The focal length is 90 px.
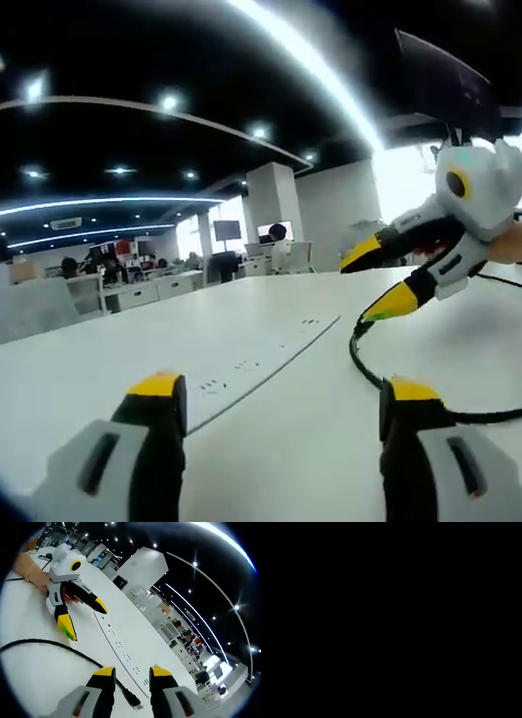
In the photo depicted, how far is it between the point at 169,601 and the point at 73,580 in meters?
5.39

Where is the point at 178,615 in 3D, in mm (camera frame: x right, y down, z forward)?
(3049, -637, 5050)

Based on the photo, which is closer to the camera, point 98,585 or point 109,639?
point 109,639

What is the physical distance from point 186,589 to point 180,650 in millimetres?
3259

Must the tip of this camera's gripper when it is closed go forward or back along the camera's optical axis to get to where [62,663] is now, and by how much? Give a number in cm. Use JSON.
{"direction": "back", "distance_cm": 3.0}

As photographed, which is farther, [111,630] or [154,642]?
[154,642]

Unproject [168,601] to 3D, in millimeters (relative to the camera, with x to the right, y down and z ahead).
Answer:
(2254, -1445, 4816)

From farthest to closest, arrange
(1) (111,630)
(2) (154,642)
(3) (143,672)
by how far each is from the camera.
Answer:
(2) (154,642)
(1) (111,630)
(3) (143,672)

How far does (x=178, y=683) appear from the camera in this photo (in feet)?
1.02

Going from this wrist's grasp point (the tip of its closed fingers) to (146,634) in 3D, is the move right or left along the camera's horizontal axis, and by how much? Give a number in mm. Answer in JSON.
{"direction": "right", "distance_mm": 71}

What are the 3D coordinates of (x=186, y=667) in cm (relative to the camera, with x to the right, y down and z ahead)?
(133.9, 103.9, 161.3)

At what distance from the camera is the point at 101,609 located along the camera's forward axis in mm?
220

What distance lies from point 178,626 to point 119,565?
3256 mm

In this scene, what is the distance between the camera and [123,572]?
2.63m

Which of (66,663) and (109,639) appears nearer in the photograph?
(66,663)

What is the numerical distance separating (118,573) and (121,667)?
129.37 inches

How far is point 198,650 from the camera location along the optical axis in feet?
11.69

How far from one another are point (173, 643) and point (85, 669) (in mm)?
2247

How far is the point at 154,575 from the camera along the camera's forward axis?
8.842 ft

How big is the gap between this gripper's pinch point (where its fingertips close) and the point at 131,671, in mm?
95

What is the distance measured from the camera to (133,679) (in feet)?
0.59

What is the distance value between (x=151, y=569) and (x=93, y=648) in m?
3.00

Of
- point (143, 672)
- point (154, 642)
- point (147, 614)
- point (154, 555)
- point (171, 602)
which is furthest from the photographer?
point (171, 602)

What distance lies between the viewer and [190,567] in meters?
2.00

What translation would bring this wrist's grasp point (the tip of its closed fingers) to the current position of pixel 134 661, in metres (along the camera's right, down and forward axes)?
(-0.002, 0.052, 0.112)

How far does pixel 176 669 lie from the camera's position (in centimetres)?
44.5

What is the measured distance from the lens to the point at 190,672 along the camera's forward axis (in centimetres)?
154.7
